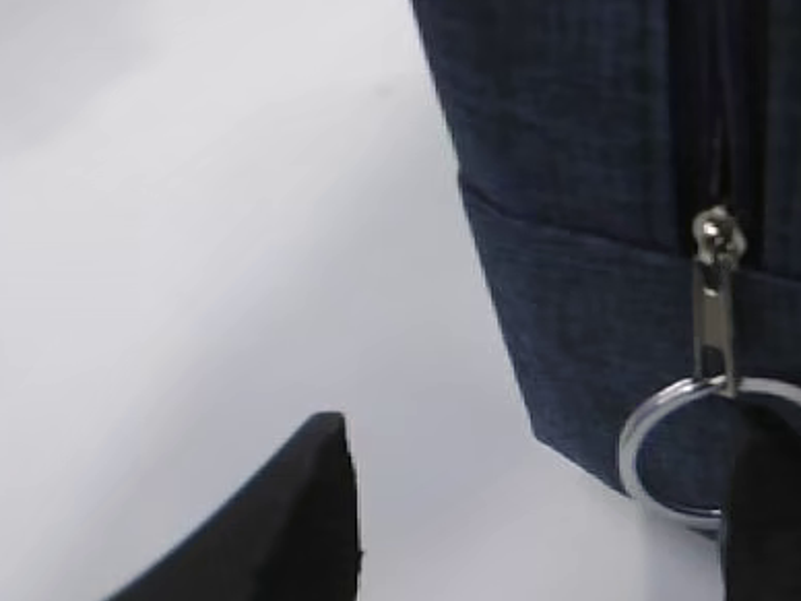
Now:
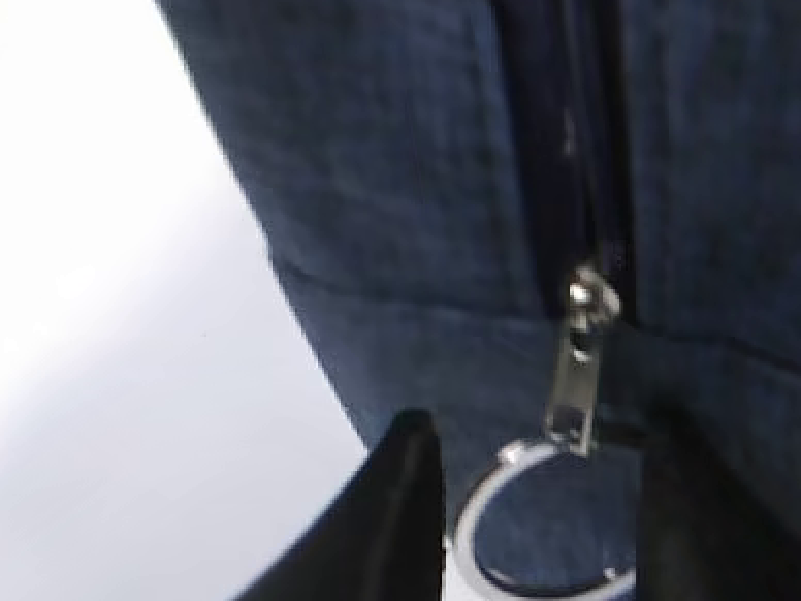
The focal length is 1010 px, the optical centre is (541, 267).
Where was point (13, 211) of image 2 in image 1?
[166, 223]
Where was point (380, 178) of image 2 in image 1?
[551, 105]
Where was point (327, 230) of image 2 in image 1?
[501, 157]
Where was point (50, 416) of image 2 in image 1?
[209, 395]
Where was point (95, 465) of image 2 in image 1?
[251, 435]
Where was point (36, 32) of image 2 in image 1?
[178, 69]
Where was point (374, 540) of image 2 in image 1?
on the gripper
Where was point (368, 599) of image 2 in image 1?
on the gripper
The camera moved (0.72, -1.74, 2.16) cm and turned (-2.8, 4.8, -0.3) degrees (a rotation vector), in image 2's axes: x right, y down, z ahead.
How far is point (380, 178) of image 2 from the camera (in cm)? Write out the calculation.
Match in image 1: (551, 105)
Lens distortion: small
With the camera's turn undone = (551, 105) rotated by (2.8, -4.8, 0.3) degrees = (467, 53)
Shift in y = 53 − 178 = -125 px
Pixels from centre = 53 − 267 = -214 px
Depth = (focal length × move down − pixels from centre × move ahead) / shift = (1010 × (-1.74) − (-214) × 2.16) / (-125) = (-1757.4 − (-462.24)) / (-125) = -1295.16 / (-125) = 10.4 cm
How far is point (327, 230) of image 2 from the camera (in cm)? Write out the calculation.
Match in image 1: (501, 157)
Lens distortion: small
With the camera's turn undone = (501, 157) rotated by (2.8, -4.8, 0.3) degrees = (416, 105)
Shift in y = 105 − 230 = -125 px
Pixels from centre = 105 − 267 = -162 px
Depth = (focal length × move down − pixels from centre × move ahead) / shift = (1010 × (-1.74) − (-162) × 2.16) / (-125) = (-1757.4 − (-349.92)) / (-125) = -1407.48 / (-125) = 11.3 cm
